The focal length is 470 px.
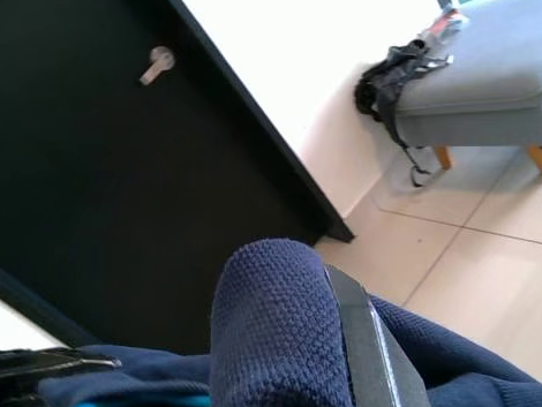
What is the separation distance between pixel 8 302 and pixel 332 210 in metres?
0.892

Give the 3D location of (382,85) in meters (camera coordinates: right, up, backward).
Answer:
(0.309, 0.326, -1.301)

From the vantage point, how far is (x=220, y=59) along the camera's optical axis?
1.228m

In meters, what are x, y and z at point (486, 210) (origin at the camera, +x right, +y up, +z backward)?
(0.589, -0.019, -1.265)

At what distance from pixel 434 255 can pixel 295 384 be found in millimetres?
1278

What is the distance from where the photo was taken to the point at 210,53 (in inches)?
47.86

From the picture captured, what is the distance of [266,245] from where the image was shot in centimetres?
9.0

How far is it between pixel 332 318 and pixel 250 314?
0.013 meters

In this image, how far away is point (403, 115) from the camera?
1.297m

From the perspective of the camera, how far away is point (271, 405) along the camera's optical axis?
0.197ft

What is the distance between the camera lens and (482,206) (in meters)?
1.282

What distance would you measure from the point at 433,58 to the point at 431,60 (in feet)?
0.071

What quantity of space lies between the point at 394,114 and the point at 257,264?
4.242 feet

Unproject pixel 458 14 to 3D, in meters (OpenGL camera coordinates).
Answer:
(0.555, 0.559, -1.386)

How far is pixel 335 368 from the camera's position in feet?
0.213

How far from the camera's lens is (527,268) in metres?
1.066

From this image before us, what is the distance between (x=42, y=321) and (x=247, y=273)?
1.156m

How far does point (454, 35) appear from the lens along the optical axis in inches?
52.46
